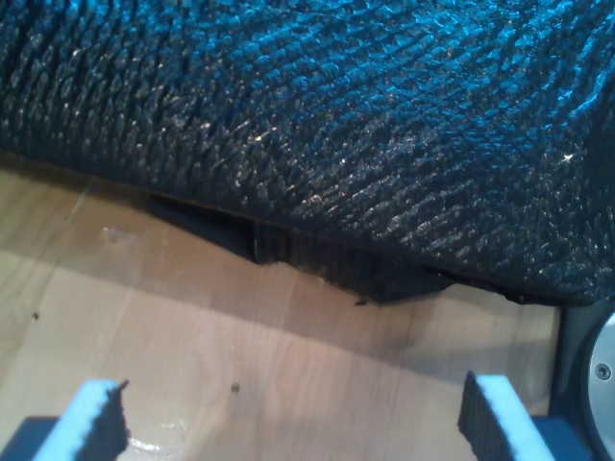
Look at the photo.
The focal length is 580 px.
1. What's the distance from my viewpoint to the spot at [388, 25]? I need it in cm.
The depth is 28 cm.
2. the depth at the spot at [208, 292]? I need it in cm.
Close to 33 cm.
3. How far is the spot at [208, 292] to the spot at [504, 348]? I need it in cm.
My estimate is 17 cm.
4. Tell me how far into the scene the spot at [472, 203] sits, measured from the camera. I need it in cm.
Roughly 25 cm.
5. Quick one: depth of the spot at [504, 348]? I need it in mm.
Depth: 329 mm.
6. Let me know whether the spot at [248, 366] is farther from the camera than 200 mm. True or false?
true
